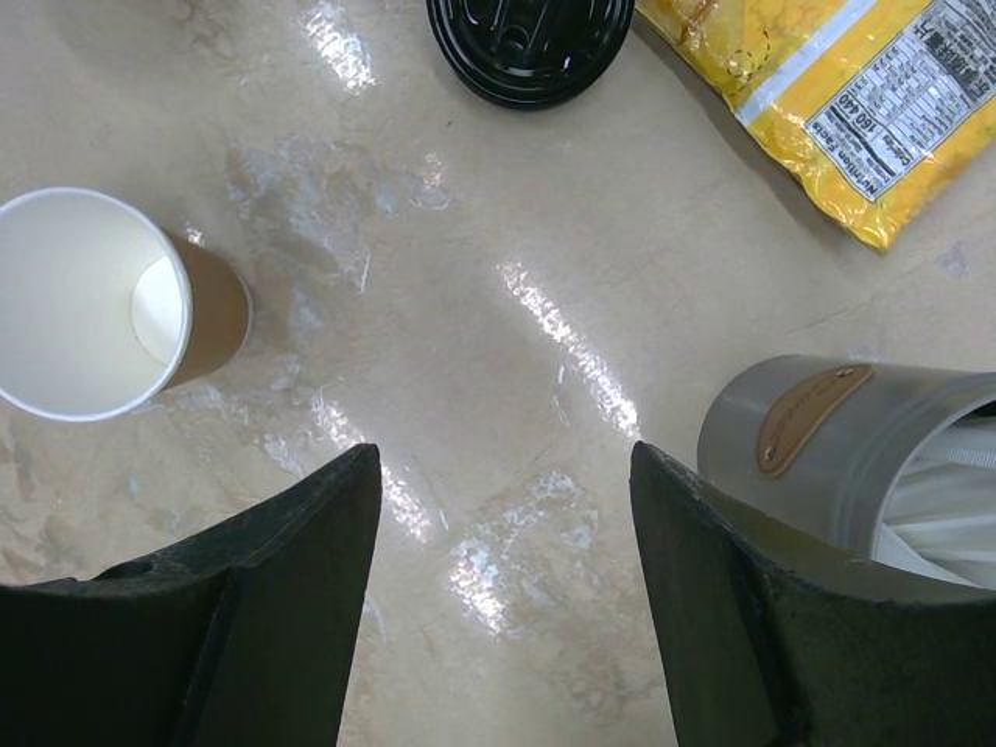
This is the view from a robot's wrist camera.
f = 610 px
[request] Is the yellow snack packet located right or left of the gripper in the camera view?
[reply] right
[request] The black lid stays where it is. Does the kraft cup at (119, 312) need to move up or down in the image to get there?
[reply] up
[request] The yellow snack packet is the goal: which vertical direction on screen gets the kraft cup there?
[reply] up
